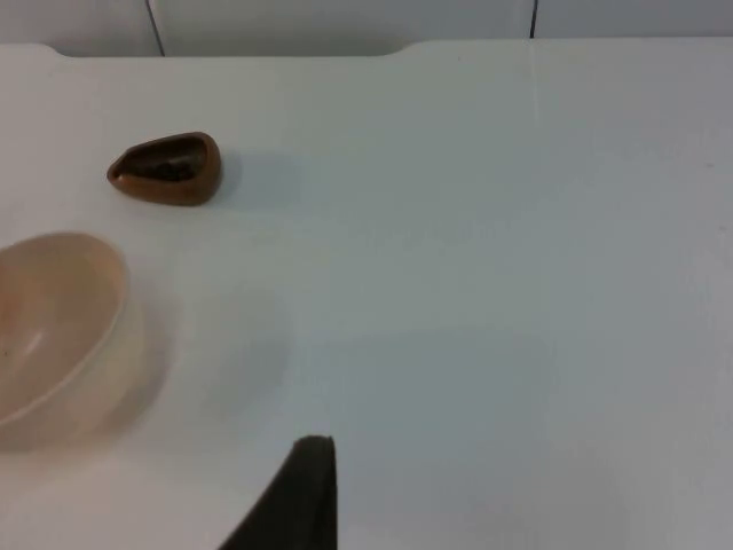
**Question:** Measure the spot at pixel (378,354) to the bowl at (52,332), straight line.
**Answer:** 23.0cm

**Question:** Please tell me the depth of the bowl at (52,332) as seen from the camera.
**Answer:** 49.4cm

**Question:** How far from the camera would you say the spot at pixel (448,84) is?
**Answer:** 68.3cm

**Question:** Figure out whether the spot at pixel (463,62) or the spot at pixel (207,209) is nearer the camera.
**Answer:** the spot at pixel (207,209)

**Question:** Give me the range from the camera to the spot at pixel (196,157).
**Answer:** 59.7cm

